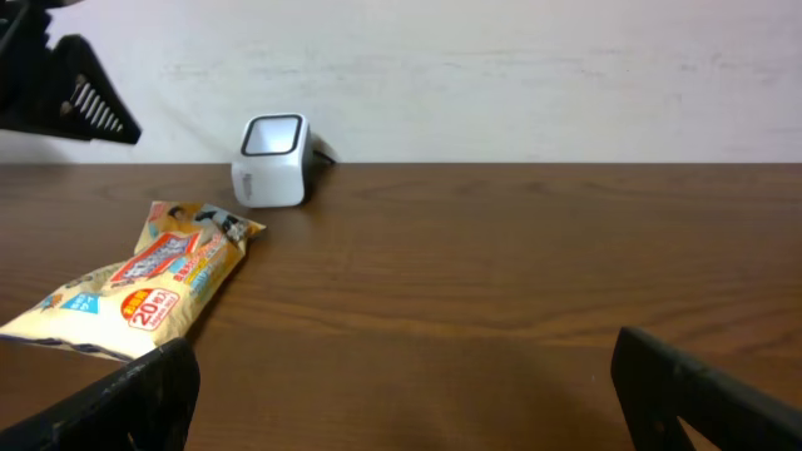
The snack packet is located 307 millimeters from the end effector's fingertips.
